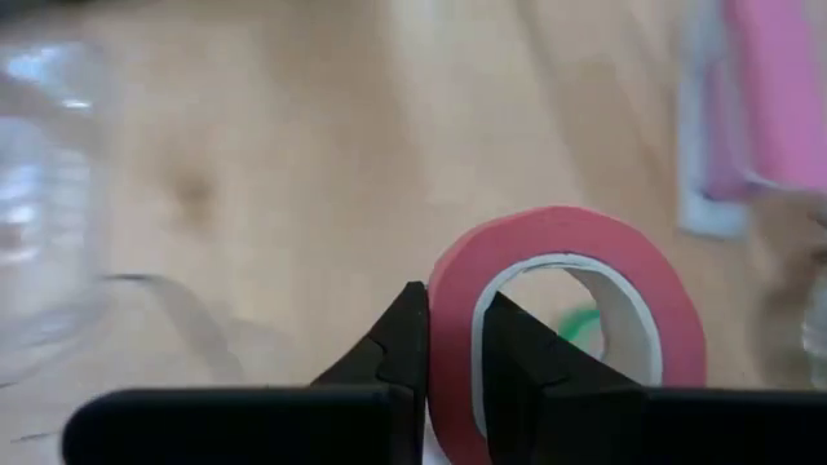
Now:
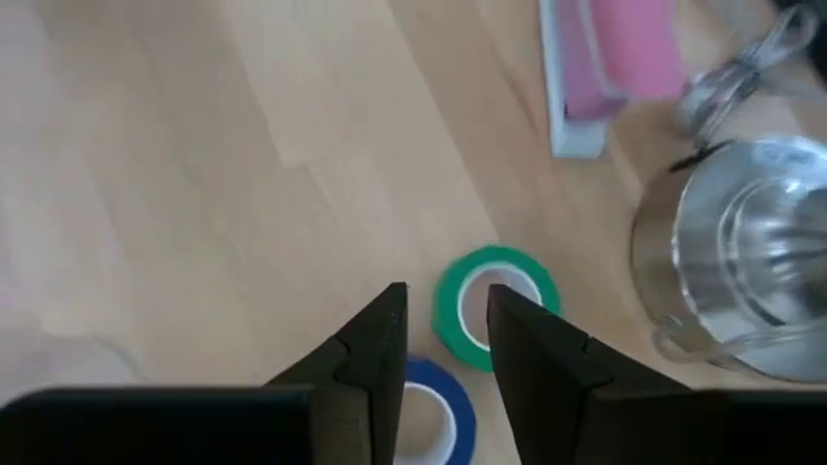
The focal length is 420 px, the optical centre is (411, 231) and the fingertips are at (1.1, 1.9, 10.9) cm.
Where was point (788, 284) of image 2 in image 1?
out of view
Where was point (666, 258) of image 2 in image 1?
[800, 345]
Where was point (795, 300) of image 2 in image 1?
out of view
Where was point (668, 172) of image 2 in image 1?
[809, 257]
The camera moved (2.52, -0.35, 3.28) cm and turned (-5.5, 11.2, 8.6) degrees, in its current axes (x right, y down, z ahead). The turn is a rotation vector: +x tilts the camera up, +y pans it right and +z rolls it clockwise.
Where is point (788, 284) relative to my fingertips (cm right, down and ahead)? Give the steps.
Same point in image 1: out of view, so can't triangulate
Estimated depth ~ 19.8 cm
Right of the camera ~ 18.0 cm
Down from the camera ~ 2.5 cm
From the fingertips = (right, down, depth) - fingertips = (18.0, 2.5, 19.8) - (1.1, 1.9, 10.9) = (16.9, 0.6, 8.9) cm
Between the fingers? no
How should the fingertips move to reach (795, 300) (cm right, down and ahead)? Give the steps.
Same point in image 1: out of view, so can't triangulate
Estimated depth ~ 19.8 cm
Right of the camera ~ 18.3 cm
Down from the camera ~ 3.3 cm
From the fingertips = (right, down, depth) - fingertips = (18.3, 3.3, 19.8) - (1.1, 1.9, 10.9) = (17.2, 1.4, 8.9) cm
Between the fingers? no
